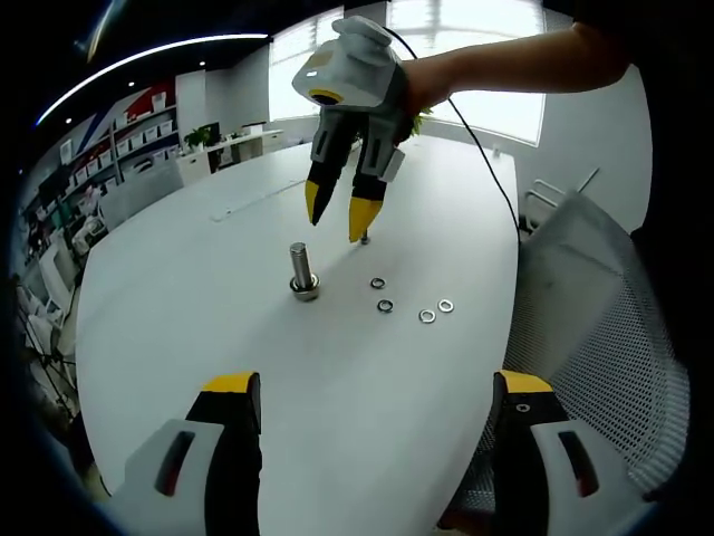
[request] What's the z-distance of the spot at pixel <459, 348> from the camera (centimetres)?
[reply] 21.9 centimetres.
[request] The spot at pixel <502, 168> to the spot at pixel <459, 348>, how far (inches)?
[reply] Around 43.8 inches.
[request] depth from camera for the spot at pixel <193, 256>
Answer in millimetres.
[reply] Close to 339 millimetres.
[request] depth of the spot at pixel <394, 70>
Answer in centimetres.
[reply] It's roughly 13.4 centimetres from the lens.
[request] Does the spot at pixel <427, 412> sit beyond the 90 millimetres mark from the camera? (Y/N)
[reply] Y
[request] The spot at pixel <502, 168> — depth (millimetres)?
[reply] 960 millimetres from the camera.
